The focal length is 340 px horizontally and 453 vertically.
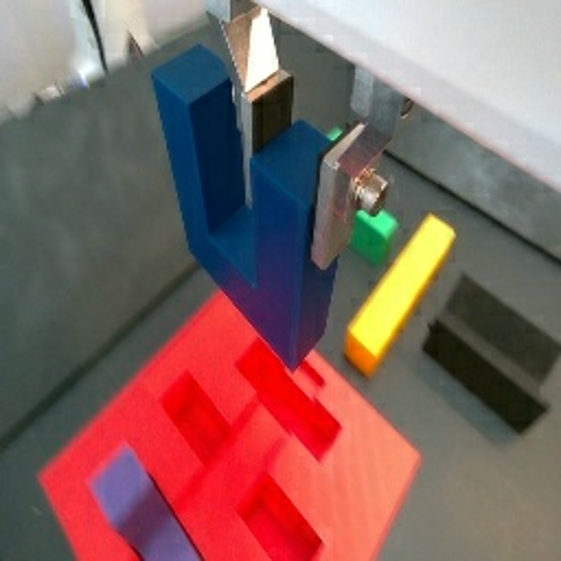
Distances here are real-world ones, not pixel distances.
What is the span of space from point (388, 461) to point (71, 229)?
37.2 cm

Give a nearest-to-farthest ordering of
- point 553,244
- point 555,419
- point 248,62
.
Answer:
point 248,62, point 555,419, point 553,244

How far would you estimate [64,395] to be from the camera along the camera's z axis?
1.231 feet

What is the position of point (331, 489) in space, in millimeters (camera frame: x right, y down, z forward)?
(48, 128, 281)

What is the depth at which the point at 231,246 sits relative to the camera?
202mm

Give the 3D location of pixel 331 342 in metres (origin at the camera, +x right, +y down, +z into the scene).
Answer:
(0.070, 0.054, 0.414)

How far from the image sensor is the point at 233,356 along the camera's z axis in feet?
1.117

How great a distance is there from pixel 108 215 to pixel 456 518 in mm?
438

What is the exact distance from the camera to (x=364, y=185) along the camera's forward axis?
0.367ft

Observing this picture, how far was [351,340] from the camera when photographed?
0.383 m

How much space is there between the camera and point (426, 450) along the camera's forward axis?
1.154ft

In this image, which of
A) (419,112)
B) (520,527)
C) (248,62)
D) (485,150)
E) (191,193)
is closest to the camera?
(248,62)

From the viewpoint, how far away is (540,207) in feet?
1.611

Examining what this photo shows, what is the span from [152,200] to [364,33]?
39.7 centimetres

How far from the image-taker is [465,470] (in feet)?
1.123

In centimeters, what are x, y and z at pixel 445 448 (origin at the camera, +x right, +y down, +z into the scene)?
(17.8, 12.9, 35.3)

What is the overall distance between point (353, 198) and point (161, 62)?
410 mm

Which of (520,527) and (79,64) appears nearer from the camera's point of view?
(520,527)

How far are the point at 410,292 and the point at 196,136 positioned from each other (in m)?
0.320

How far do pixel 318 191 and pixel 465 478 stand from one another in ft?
1.071

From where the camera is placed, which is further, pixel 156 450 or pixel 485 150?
pixel 485 150

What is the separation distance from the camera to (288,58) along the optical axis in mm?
550

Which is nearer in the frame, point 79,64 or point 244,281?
point 244,281
